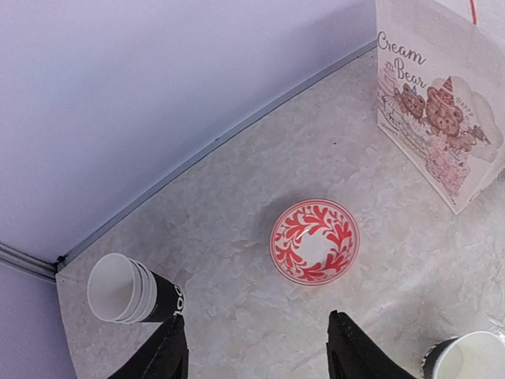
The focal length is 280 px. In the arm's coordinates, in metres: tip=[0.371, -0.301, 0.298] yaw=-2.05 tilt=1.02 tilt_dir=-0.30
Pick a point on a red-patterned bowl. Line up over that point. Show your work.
Red-patterned bowl: at (315, 241)
Where the gripper would land: (318, 334)
Offset right in the picture ≈ 0.009 m
Offset up in the picture ≈ 0.129 m
Picture right, in the arm's axes = (cos(yaw), sin(yaw)) = (cos(-2.05), sin(-2.05)) = (-0.461, -0.887)
Picture up, in the arm's axes = (-sin(yaw), cos(yaw)) = (0.887, -0.461)
Move = offset right × picture right + offset up × picture up = 0.009 × (-0.461, -0.887) + 0.129 × (0.887, -0.461) = (0.110, -0.067) m
Target = tip + move = (0.371, -0.301) + (0.110, -0.067) = (0.481, -0.368) m
Length of the move = √(0.110² + (-0.067)²) = 0.129 m
Lined up to begin with (within 0.02 m)? 0.129 ≥ 0.02, so no
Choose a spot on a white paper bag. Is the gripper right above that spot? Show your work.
White paper bag: at (438, 95)
Where the gripper would land: (318, 334)
Offset right in the picture ≈ 0.188 m
Offset up in the picture ≈ 0.216 m
Picture right, in the arm's axes = (cos(yaw), sin(yaw)) = (cos(-2.05), sin(-2.05)) = (-0.461, -0.887)
Picture up, in the arm's axes = (-sin(yaw), cos(yaw)) = (0.887, -0.461)
Move = offset right × picture right + offset up × picture up = 0.188 × (-0.461, -0.887) + 0.216 × (0.887, -0.461) = (0.105, -0.266) m
Target = tip + move = (0.371, -0.301) + (0.105, -0.266) = (0.476, -0.567) m
Length of the move = √(0.105² + (-0.266)²) = 0.286 m
Lined up (within 0.02 m)? 0.286 ≥ 0.02, so no
